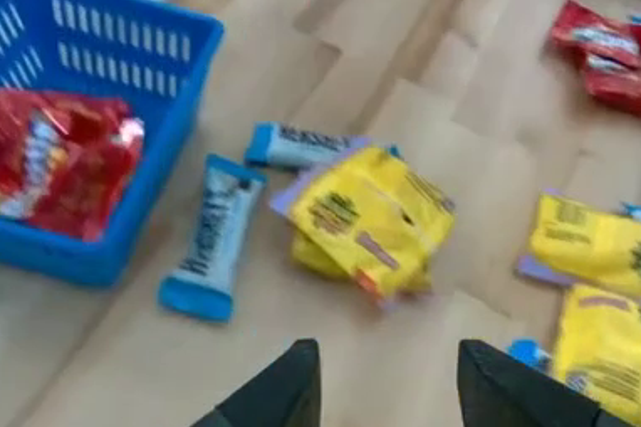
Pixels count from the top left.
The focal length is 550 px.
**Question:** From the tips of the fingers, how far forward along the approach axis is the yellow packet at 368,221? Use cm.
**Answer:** Approximately 16.4 centimetres.

